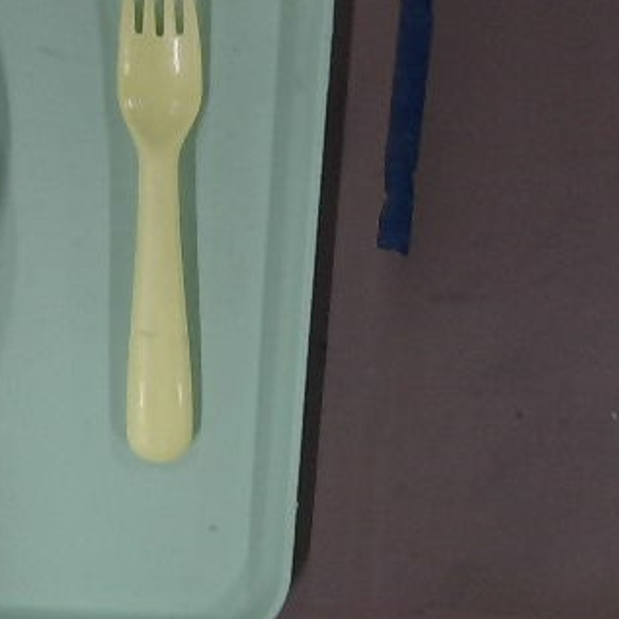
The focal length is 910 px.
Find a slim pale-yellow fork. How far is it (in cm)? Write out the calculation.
Position in the image: (161, 57)
Edges: (160, 6), (160, 461)
Span in pixels = 461 − 6 = 455 px
Physical span ≈ 14.4 cm
Depth = focal length × physical span ÷ span in pixels = 910 × 14.4 ÷ 455 = 28.8 cm
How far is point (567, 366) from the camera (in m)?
0.295
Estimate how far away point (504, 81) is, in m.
0.273
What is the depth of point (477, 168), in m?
0.280
